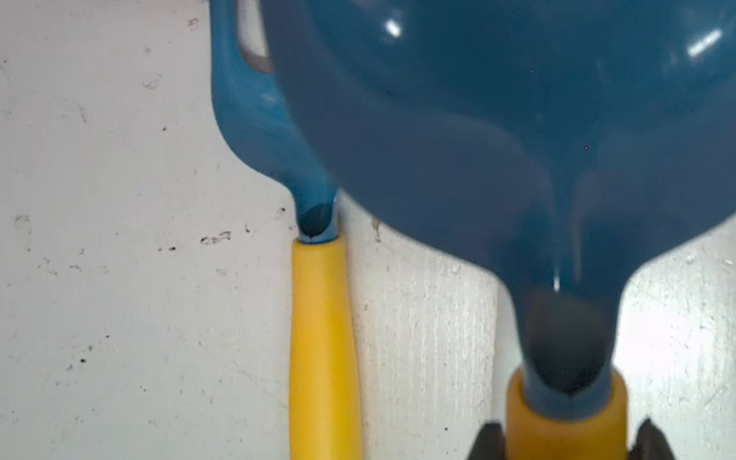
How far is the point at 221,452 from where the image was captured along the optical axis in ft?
0.900

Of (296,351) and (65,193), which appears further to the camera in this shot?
(65,193)

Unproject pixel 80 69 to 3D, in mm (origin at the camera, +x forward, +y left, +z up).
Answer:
(245, 96, 55)

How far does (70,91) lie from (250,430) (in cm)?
13.4

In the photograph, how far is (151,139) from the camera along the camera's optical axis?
24.4cm

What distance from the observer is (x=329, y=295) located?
223 millimetres

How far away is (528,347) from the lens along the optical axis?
0.085m

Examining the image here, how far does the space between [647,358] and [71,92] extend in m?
0.225

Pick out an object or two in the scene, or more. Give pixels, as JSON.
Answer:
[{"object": "blue three-pronged fork", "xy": [547, 81]}]

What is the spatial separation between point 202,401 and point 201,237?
6.1 cm

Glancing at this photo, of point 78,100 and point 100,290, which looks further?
point 100,290

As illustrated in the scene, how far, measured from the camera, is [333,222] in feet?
0.717

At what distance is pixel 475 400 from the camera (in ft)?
0.766

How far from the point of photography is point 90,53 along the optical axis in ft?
0.794

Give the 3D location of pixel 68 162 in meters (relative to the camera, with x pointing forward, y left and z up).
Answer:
(0.257, 0.101, 0.026)

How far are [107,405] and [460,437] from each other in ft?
0.449

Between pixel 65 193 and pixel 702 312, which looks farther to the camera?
pixel 65 193

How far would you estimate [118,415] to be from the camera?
0.930 ft
